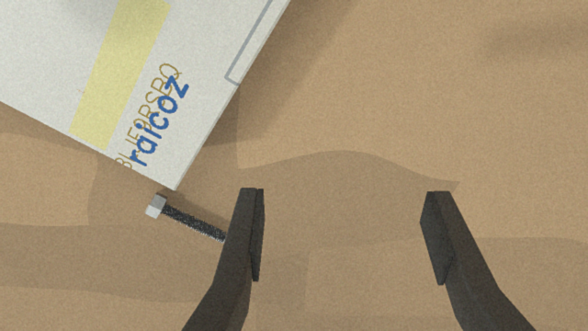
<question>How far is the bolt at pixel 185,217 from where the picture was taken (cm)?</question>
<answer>18.7</answer>
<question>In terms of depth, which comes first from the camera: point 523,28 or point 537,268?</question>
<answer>point 523,28</answer>
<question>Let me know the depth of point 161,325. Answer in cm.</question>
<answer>23.8</answer>
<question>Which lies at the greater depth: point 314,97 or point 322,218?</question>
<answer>point 322,218</answer>
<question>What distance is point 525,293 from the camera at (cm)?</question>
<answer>20.6</answer>
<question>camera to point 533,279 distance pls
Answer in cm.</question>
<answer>20.1</answer>
